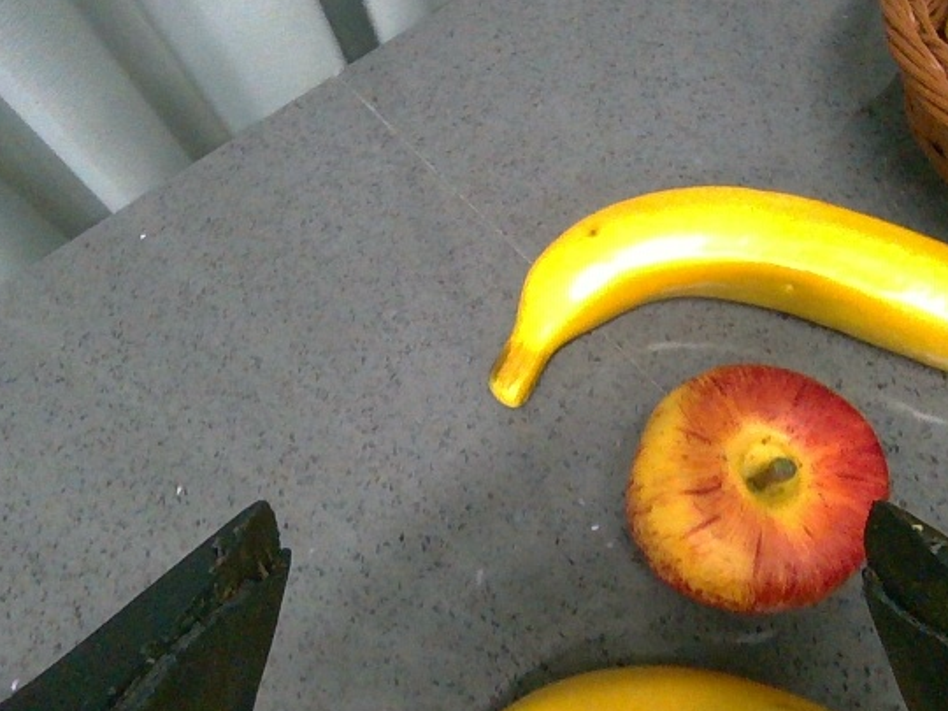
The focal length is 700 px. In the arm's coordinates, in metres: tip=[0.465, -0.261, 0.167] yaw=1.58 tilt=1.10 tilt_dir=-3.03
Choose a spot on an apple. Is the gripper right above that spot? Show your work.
Apple: pixel (759, 469)
Spot straight below the gripper: (602, 672)
Gap right in the image ≈ 0.047 m
Gap up in the image ≈ 0.042 m
Image right, in the arm's axes = (cos(yaw), sin(yaw)) = (cos(1.58), sin(1.58)) = (-0.009, 1.000)
Image up, in the arm's axes = (-sin(yaw), cos(yaw)) = (-1.000, -0.009)
Move = gap right × image right + gap up × image up = 0.047 × (-0.009, 1.000) + 0.042 × (-1.000, -0.009) = (-0.042, 0.047) m
New position = tip + move = (0.465, -0.261) + (-0.042, 0.047) = (0.423, -0.214) m
Length of the move = √((-0.042)² + 0.047²) = 0.063 m
Lined up (within 0.02 m)? 0.063 ≥ 0.02, so no
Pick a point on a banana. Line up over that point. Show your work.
Banana: pixel (848, 271)
Spot straight below the gripper: (602, 672)
Gap right in the image ≈ 0.093 m
Gap up in the image ≈ 0.117 m
Image right, in the arm's axes = (cos(yaw), sin(yaw)) = (cos(1.58), sin(1.58)) = (-0.009, 1.000)
Image up, in the arm's axes = (-sin(yaw), cos(yaw)) = (-1.000, -0.009)
Move = gap right × image right + gap up × image up = 0.093 × (-0.009, 1.000) + 0.117 × (-1.000, -0.009) = (-0.118, 0.092) m
New position = tip + move = (0.465, -0.261) + (-0.118, 0.092) = (0.347, -0.169) m
Length of the move = √((-0.118)² + 0.092²) = 0.150 m
Already lined up (within 0.02 m)? 0.150 ≥ 0.02, so no
